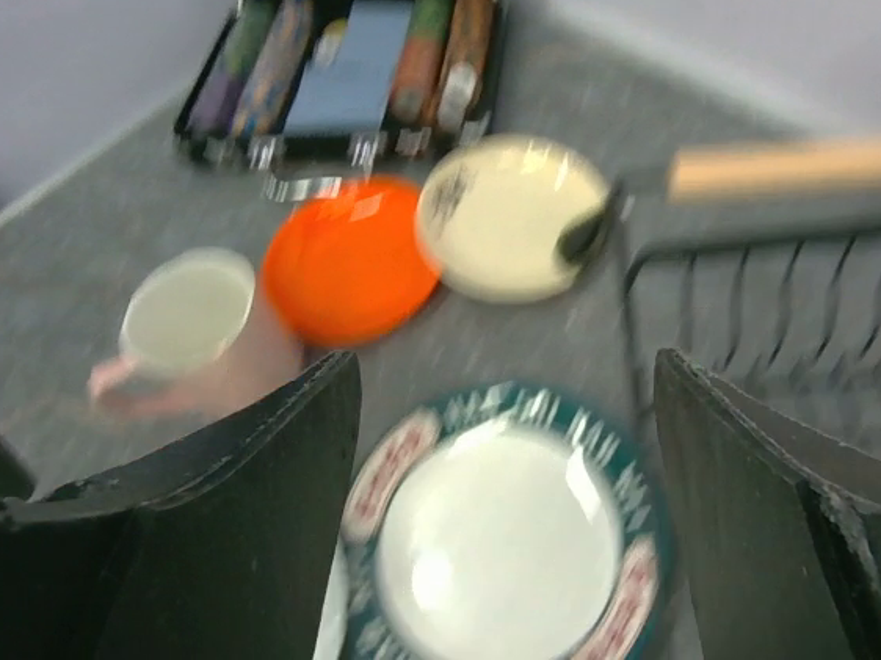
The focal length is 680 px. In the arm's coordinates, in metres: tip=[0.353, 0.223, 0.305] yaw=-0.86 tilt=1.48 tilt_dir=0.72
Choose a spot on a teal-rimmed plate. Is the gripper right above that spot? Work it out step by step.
Teal-rimmed plate: pixel (505, 530)
Going straight down, the gripper lands at: (574, 593)
Gap right in the picture ≈ -0.041 m
Gap up in the picture ≈ 0.037 m
Picture right, in the arm's axes = (cos(yaw), sin(yaw)) = (cos(-0.86), sin(-0.86)) = (0.652, -0.758)
Picture up, in the arm's axes = (-sin(yaw), cos(yaw)) = (0.758, 0.652)
Move = gap right × picture right + gap up × picture up = -0.041 × (0.652, -0.758) + 0.037 × (0.758, 0.652) = (0.001, 0.055) m
Goal = tip + move = (0.353, 0.223) + (0.001, 0.055) = (0.354, 0.278) m
Length of the move = √(0.001² + 0.055²) = 0.055 m
Lined up (within 0.02 m)? 0.055 ≥ 0.02, so no
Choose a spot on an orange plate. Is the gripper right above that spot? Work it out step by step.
Orange plate: pixel (348, 276)
Going straight down, the gripper lands at: (574, 593)
Gap right in the picture ≈ -0.167 m
Gap up in the picture ≈ 0.235 m
Picture right, in the arm's axes = (cos(yaw), sin(yaw)) = (cos(-0.86), sin(-0.86)) = (0.652, -0.758)
Picture up, in the arm's axes = (-sin(yaw), cos(yaw)) = (0.758, 0.652)
Move = gap right × picture right + gap up × picture up = -0.167 × (0.652, -0.758) + 0.235 × (0.758, 0.652) = (0.069, 0.280) m
Goal = tip + move = (0.353, 0.223) + (0.069, 0.280) = (0.422, 0.503) m
Length of the move = √(0.069² + 0.280²) = 0.288 m
Lined up (within 0.02 m)? 0.288 ≥ 0.02, so no
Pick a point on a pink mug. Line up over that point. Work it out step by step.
Pink mug: pixel (177, 334)
Going straight down, the gripper lands at: (574, 593)
Gap right in the picture ≈ -0.249 m
Gap up in the picture ≈ 0.150 m
Picture right, in the arm's axes = (cos(yaw), sin(yaw)) = (cos(-0.86), sin(-0.86)) = (0.652, -0.758)
Picture up, in the arm's axes = (-sin(yaw), cos(yaw)) = (0.758, 0.652)
Move = gap right × picture right + gap up × picture up = -0.249 × (0.652, -0.758) + 0.150 × (0.758, 0.652) = (-0.049, 0.287) m
Goal = tip + move = (0.353, 0.223) + (-0.049, 0.287) = (0.304, 0.510) m
Length of the move = √((-0.049)² + 0.287²) = 0.291 m
Lined up to begin with (within 0.02 m)? 0.291 ≥ 0.02, so no
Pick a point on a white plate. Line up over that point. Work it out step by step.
White plate: pixel (514, 188)
Going straight down, the gripper lands at: (574, 593)
Gap right in the picture ≈ -0.034 m
Gap up in the picture ≈ 0.307 m
Picture right, in the arm's axes = (cos(yaw), sin(yaw)) = (cos(-0.86), sin(-0.86)) = (0.652, -0.758)
Picture up, in the arm's axes = (-sin(yaw), cos(yaw)) = (0.758, 0.652)
Move = gap right × picture right + gap up × picture up = -0.034 × (0.652, -0.758) + 0.307 × (0.758, 0.652) = (0.211, 0.226) m
Goal = tip + move = (0.353, 0.223) + (0.211, 0.226) = (0.564, 0.449) m
Length of the move = √(0.211² + 0.226²) = 0.309 m
Lined up to begin with (within 0.02 m)? 0.309 ≥ 0.02, so no
